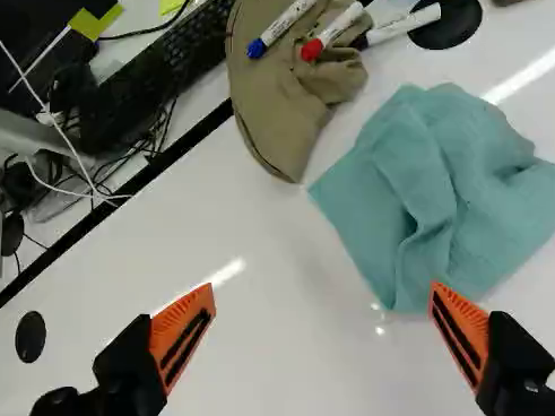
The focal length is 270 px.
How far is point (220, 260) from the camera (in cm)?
38.3
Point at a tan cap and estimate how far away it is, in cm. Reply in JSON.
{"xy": [279, 94], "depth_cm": 37.1}
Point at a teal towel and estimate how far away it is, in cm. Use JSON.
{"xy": [448, 191], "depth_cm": 26.5}
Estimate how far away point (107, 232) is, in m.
0.459
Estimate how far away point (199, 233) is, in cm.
40.3
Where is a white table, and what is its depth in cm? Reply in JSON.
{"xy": [295, 410], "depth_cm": 31.4}
